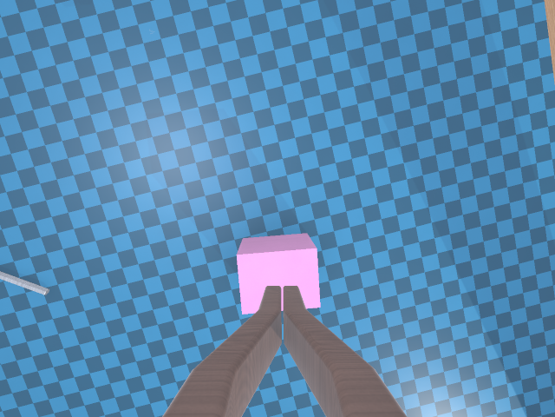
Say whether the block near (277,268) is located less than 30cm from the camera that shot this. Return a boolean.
true
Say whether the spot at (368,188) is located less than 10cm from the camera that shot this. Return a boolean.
false
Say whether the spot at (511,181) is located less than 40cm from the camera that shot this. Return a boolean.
true
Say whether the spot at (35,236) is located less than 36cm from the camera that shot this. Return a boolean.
true
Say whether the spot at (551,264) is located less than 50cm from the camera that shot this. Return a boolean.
true
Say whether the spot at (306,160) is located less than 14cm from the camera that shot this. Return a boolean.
false
